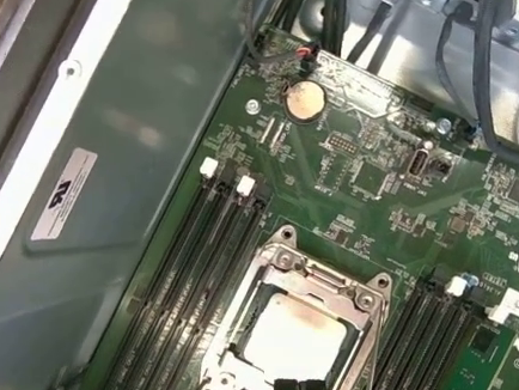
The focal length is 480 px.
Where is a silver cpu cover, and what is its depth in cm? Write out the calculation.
Pixel: (301, 321)
Endpoints: (229, 305), (363, 369)
Span in the image = √((363 − 229)² + (369 − 305)²) = 148 px
Physical span ≈ 7.7 cm
Depth = focal length × physical span / span in the image = 480 × 7.7 / 148 = 25.0 cm
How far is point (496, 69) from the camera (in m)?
0.26
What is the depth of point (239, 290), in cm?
24.8
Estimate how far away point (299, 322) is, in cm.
24.0
